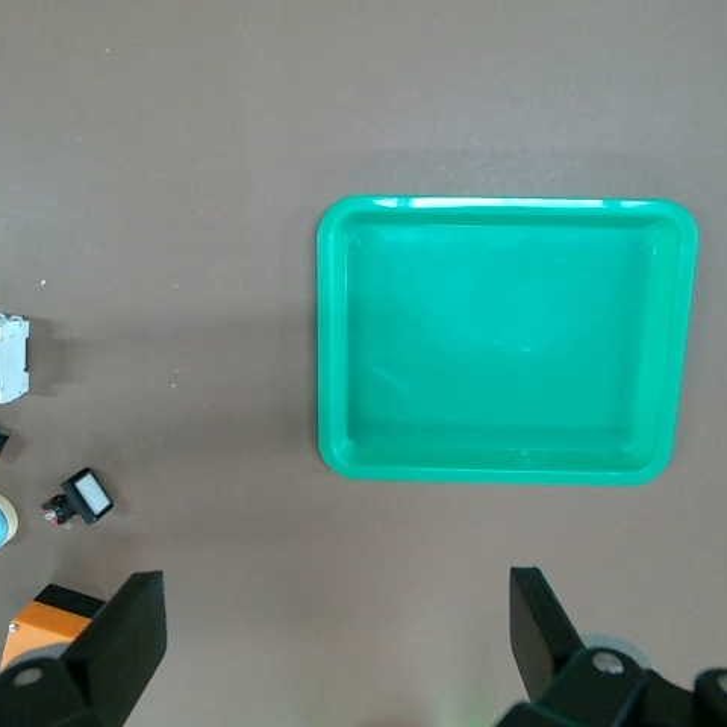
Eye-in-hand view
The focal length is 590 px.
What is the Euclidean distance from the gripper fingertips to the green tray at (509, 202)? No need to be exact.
The distance from the fingertips to the green tray at (509, 202) is 420 millimetres.
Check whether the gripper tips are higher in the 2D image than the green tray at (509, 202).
No.
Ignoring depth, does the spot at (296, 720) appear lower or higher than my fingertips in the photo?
The spot at (296, 720) is lower in the photo.
